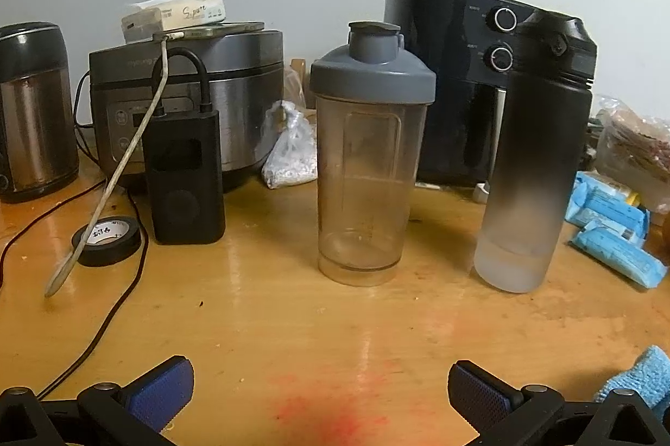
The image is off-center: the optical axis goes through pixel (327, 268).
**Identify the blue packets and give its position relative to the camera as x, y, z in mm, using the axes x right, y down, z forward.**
[403, -54, 439]

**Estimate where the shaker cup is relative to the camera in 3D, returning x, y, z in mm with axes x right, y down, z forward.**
[34, -85, 287]

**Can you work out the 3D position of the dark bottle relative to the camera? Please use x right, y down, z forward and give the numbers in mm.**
[171, -88, 281]

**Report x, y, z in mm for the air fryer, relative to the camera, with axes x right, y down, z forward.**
[181, -245, 488]

